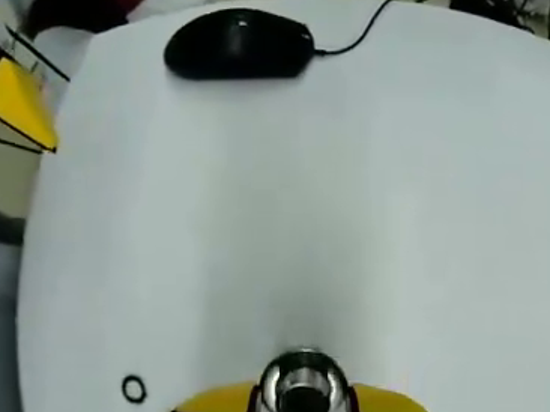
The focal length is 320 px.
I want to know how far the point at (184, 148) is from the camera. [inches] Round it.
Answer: About 8 in
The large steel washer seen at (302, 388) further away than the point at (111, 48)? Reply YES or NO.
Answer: NO
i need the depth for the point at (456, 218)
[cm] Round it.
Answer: About 17 cm
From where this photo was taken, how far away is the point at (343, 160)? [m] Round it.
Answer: About 0.19 m
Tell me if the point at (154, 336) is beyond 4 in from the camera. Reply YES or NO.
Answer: YES
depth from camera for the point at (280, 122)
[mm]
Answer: About 199 mm
